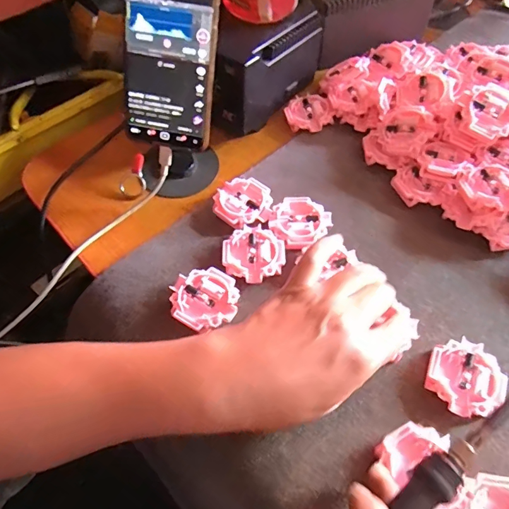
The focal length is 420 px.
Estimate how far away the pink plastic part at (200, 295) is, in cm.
33.9
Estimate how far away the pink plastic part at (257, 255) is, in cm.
36.4
